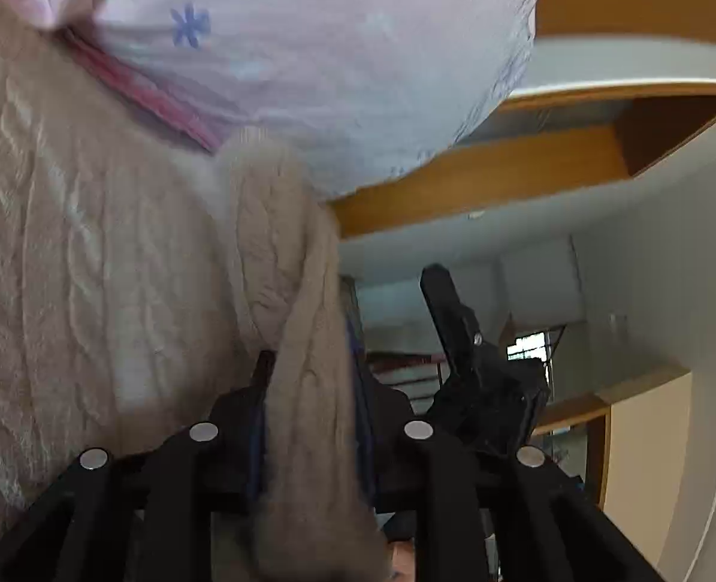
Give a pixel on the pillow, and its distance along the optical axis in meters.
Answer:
[316,17], 0.155 meters

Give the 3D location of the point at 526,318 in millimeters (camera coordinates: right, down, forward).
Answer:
(1738, 297, 3511)

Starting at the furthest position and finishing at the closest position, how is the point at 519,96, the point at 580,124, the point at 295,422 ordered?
1. the point at 580,124
2. the point at 519,96
3. the point at 295,422

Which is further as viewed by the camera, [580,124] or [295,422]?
[580,124]

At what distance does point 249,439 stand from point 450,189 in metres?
1.660

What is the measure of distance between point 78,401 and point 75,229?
73 millimetres

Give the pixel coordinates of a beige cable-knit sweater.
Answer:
(16, 251)

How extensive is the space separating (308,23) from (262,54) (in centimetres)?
3.1

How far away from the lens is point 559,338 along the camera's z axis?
3.422 m

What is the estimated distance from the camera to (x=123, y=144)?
163 millimetres

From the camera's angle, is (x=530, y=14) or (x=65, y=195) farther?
(x=530, y=14)

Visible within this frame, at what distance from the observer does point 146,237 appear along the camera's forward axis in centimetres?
16.2

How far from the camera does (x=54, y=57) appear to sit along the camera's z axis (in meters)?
0.108

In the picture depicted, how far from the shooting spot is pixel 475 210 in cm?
162.2

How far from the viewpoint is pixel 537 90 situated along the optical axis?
58.3 centimetres

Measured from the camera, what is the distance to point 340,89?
21.8cm

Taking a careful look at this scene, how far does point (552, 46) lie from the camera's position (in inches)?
17.09

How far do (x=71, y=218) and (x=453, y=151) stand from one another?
5.570 ft

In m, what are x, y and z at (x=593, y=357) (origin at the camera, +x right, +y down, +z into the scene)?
(2.462, 0.714, 3.238)
